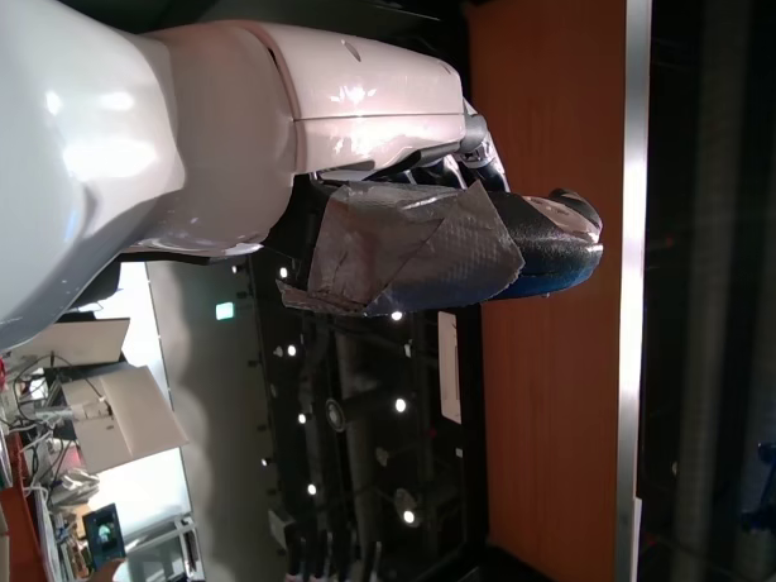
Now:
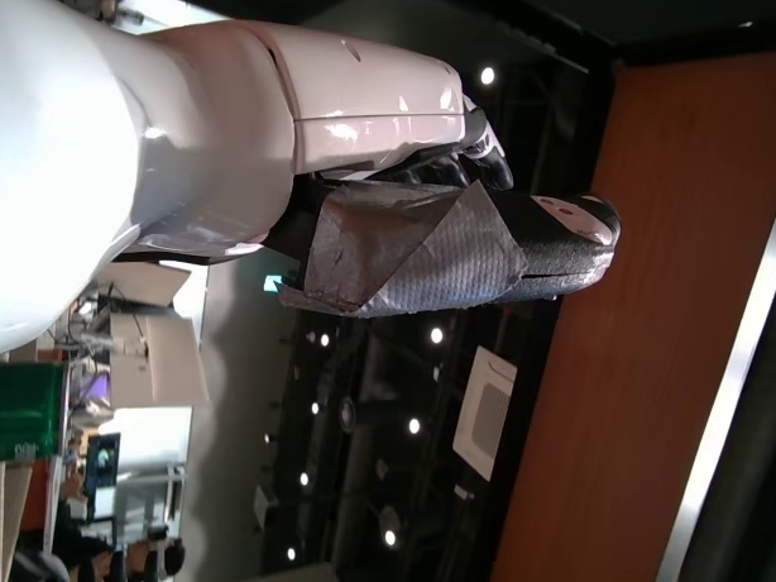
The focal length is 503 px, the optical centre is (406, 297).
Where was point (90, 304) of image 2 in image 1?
[37, 381]
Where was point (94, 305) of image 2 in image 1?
[41, 381]
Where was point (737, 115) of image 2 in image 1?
[573, 25]
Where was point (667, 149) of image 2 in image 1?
[527, 72]
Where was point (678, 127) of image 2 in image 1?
[529, 49]
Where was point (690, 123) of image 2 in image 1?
[538, 42]
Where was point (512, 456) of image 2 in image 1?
[474, 394]
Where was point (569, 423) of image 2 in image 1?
[514, 347]
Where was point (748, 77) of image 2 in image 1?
out of view
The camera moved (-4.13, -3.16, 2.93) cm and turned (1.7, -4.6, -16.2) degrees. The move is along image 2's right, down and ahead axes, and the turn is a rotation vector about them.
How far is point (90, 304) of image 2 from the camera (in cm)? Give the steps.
Match in image 1: (37, 381)
Lens distortion: small
Corrected for the turn = (37, 381) rotated by (-1.7, 4.6, 16.2) degrees = (85, 296)
Shift in y = 296 - 304 = -8 px, too small to triangulate
Depth ≈ 189.2 cm
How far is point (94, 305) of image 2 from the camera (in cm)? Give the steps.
Match in image 1: (41, 381)
Lens distortion: small
Corrected for the turn = (41, 381) rotated by (-1.7, 4.6, 16.2) degrees = (88, 297)
Shift in y = 297 - 305 = -8 px, too small to triangulate
Depth ≈ 189.7 cm
